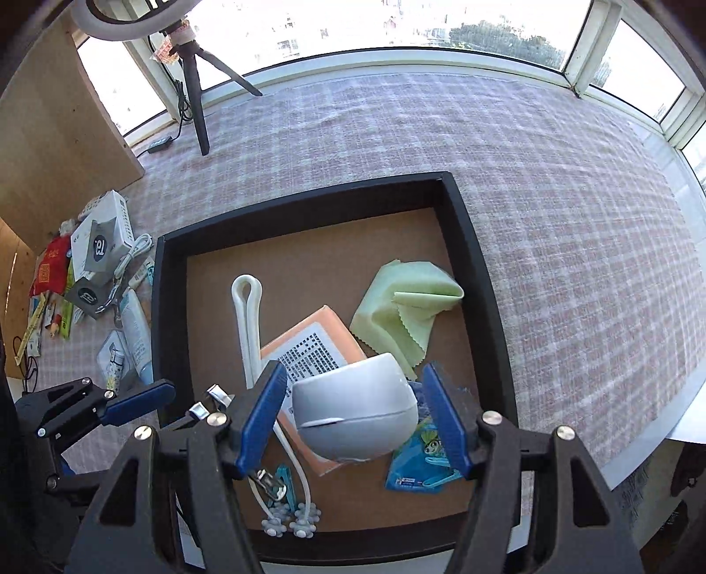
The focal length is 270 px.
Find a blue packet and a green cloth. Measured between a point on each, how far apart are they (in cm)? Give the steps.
Blue packet: at (420, 467), depth ≈ 20.3 cm
Green cloth: at (393, 319), depth ≈ 22.8 cm
Gap in the image plane ≈ 13.7 cm
Depth gap = 22.8 - 20.3 = 2.5 cm
Total distance = √(gap in the image plane² + depth gap²) = √(13.7² + 2.5²) = 13.9 cm
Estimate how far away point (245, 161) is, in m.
0.317
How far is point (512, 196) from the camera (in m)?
0.276
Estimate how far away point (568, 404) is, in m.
0.208
